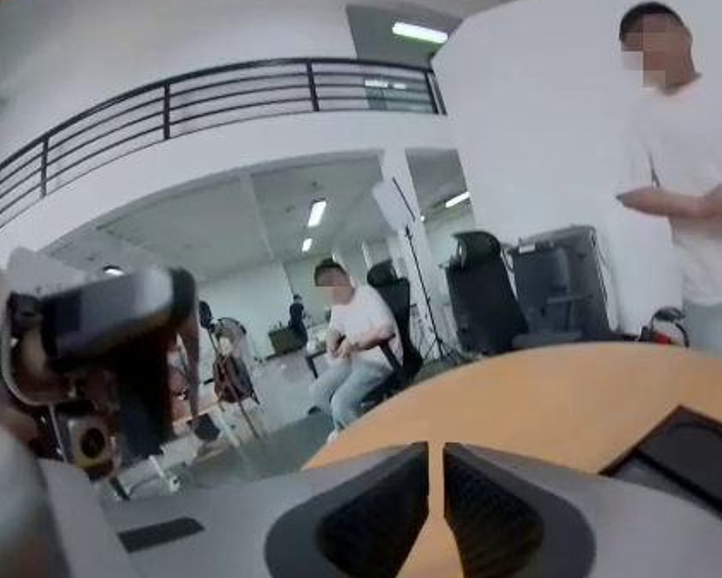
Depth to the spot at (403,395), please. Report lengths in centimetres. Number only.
67.5
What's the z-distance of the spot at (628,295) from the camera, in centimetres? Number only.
137.0
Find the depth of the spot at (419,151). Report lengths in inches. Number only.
121.2
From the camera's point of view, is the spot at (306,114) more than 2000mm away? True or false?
True.
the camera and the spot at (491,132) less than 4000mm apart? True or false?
True.
